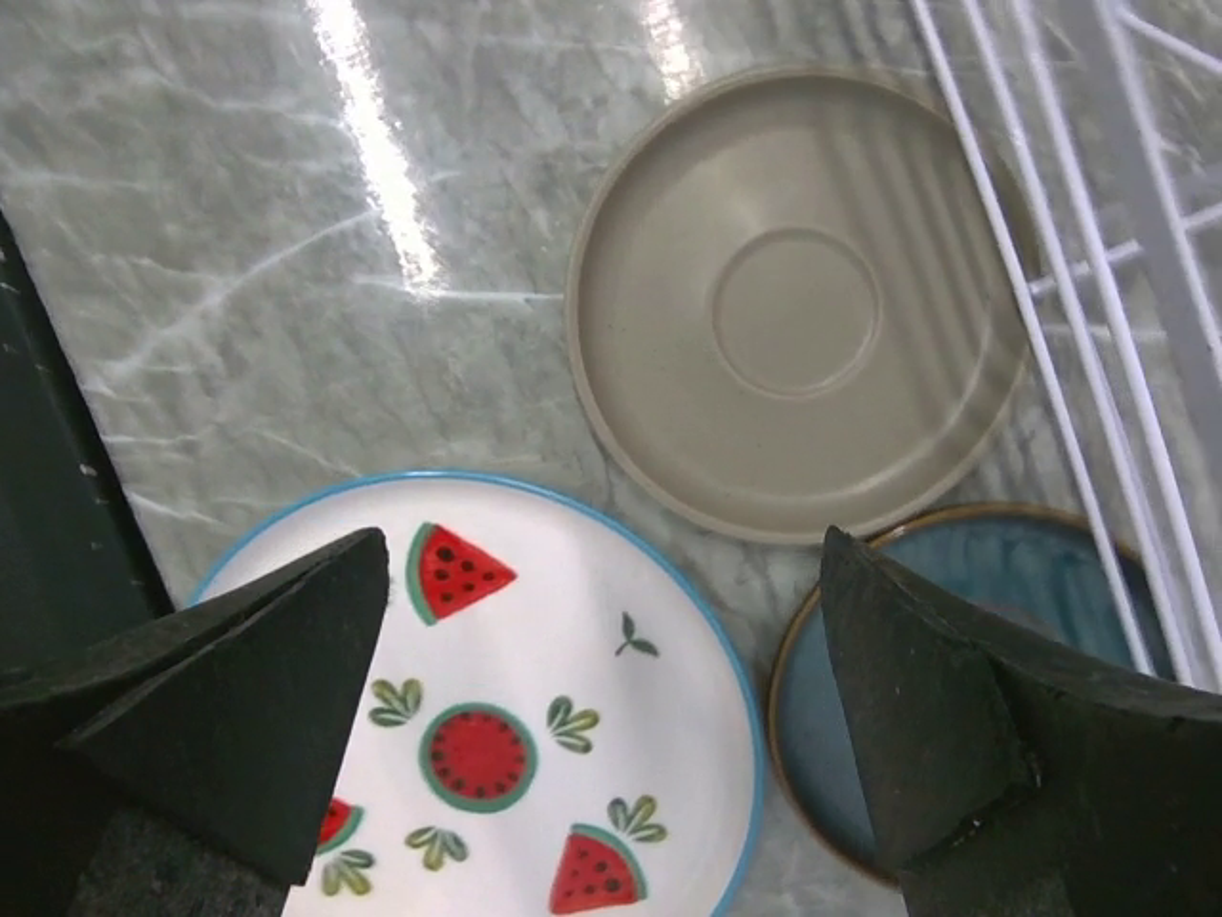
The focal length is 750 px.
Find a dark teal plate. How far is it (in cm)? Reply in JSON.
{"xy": [1024, 562], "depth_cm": 24.4}
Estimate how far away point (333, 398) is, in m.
0.252
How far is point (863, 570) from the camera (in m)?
0.120
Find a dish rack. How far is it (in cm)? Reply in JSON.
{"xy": [1054, 58], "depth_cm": 22.7}
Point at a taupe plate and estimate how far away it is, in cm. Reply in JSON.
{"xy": [799, 342], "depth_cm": 24.3}
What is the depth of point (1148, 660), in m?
0.246
